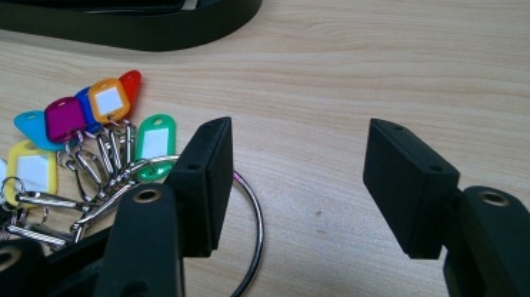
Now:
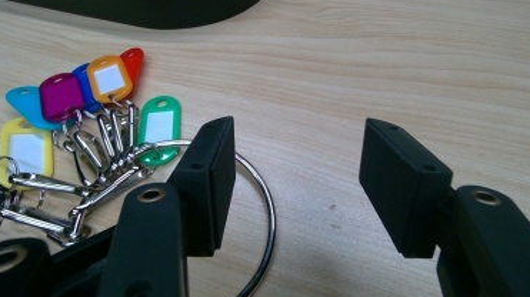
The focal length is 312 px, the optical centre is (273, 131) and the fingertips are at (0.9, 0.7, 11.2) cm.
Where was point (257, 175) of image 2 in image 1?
[246, 185]
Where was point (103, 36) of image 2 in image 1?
[104, 60]
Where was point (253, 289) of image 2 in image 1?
[242, 293]
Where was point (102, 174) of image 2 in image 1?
[101, 190]
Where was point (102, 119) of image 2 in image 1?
[101, 138]
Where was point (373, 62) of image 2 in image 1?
[358, 73]
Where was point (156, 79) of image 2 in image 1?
[152, 98]
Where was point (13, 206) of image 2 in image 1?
[19, 222]
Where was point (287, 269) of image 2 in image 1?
[275, 274]
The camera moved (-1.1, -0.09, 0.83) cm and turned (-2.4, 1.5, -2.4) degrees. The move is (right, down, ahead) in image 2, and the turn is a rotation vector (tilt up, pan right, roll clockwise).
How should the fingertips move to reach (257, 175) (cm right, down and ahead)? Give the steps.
Match in image 1: (246, 185)
Lens distortion: small
With the camera's turn undone = (246, 185) rotated by (2.4, -1.5, 2.4) degrees = (236, 170)
Disparity in x = 236 - 257 = -21 px
Pixels from centre = 236 - 273 = -37 px
Depth = (focal length · move right - pixels from centre · move ahead) / disparity = (312 · (-1.1) - (-37) · 0.83) / (-21) = (-343.2 - (-30.71)) / (-21) = -312.49 / (-21) = 14.9 cm
Right of the camera = (x - centre x) · depth / focal length = (257 - 273) · 14.9 / 312 = -0.8 cm
Down from the camera = (y - centre y) · depth / focal length = (175 - 131) · 14.9 / 312 = 2.1 cm
From the fingertips = (right, down, depth) - fingertips = (-0.8, 2.1, 14.9) - (0.9, 0.7, 11.2) = (-1.7, 1.4, 3.7) cm
Between the fingers? no
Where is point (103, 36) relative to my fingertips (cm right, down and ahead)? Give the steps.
Match in image 1: (104, 60)
Lens distortion: small
With the camera's turn undone = (104, 60) rotated by (2.4, -1.5, 2.4) degrees = (95, 38)
Disparity in x = 95 - 103 = -8 px, too small to triangulate
Depth ≈ 22.1 cm
Right of the camera ≈ -12.2 cm
Down from the camera ≈ -6.8 cm
From the fingertips = (right, down, depth) - fingertips = (-12.2, -6.8, 22.1) - (0.9, 0.7, 11.2) = (-13.1, -7.5, 10.9) cm
Between the fingers? no
